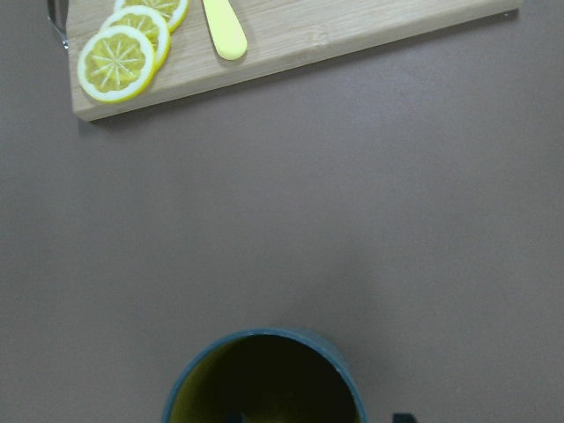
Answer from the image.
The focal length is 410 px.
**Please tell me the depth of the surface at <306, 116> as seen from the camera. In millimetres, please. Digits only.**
291

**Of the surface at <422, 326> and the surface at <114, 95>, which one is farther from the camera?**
surface at <114, 95>

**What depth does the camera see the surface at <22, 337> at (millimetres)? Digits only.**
281

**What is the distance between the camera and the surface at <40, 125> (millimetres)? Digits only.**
318

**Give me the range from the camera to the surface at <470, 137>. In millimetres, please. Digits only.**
273

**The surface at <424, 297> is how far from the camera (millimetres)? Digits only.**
253

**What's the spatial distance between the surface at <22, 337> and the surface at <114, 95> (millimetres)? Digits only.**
180

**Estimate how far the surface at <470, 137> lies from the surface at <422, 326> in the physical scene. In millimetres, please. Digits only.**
129

